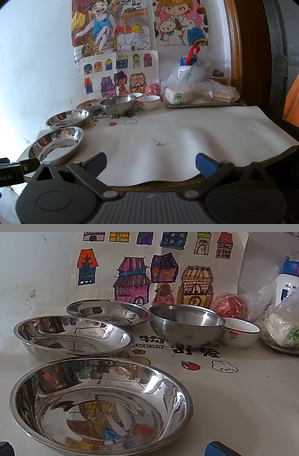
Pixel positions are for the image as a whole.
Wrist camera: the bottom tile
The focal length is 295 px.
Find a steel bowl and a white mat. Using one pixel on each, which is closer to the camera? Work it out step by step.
Steel bowl: pixel (186, 325), depth ≈ 40.4 cm
White mat: pixel (284, 413), depth ≈ 29.6 cm
Comparison: 29.6 < 40.4
Closer: white mat
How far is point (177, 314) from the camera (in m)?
0.483
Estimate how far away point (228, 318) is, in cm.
52.1
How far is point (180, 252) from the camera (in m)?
0.577
